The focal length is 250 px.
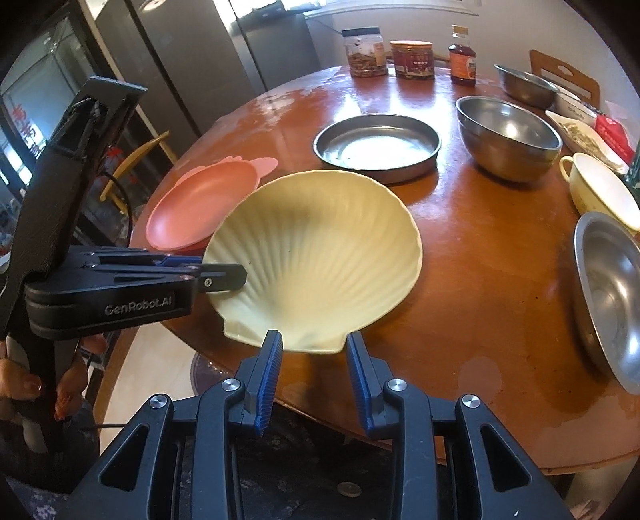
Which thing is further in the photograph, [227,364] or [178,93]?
[178,93]

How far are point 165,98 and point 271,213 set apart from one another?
1366 millimetres

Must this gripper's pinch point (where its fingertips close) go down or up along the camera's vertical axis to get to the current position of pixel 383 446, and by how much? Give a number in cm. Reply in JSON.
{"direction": "down", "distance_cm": 5.9}

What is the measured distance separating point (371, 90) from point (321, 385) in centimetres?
50.7

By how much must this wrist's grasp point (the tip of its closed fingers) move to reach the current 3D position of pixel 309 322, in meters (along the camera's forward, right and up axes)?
(0.027, -0.005, 0.005)

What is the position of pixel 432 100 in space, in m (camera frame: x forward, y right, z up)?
(0.311, 0.201, 0.297)

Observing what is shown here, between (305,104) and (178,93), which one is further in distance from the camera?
(178,93)

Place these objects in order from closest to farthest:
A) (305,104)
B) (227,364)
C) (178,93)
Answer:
(227,364), (305,104), (178,93)

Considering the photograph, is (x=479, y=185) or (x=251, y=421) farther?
(x=479, y=185)

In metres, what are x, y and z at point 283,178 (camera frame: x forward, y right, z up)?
(0.192, -0.026, 0.079)

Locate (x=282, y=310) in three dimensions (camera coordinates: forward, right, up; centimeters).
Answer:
(16.6, -2.2, -2.5)

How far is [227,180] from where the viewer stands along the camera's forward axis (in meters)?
0.28

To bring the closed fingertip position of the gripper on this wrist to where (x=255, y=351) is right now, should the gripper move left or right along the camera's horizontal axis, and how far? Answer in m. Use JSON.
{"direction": "left", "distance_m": 0.042}

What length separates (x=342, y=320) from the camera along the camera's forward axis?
0.487ft

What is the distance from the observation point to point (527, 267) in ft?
0.44

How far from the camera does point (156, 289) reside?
87 mm

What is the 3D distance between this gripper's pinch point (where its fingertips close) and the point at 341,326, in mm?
22

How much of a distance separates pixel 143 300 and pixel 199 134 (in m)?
1.37

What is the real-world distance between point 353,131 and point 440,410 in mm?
307

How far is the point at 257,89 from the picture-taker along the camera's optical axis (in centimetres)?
76.9

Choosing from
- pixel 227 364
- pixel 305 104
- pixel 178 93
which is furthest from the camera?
pixel 178 93

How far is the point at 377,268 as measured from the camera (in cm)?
15.6

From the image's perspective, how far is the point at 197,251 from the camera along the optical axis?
207 mm

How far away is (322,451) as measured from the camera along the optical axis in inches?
8.83

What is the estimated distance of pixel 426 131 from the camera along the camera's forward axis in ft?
0.75

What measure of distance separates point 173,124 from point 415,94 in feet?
4.42

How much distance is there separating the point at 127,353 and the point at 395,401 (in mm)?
1610
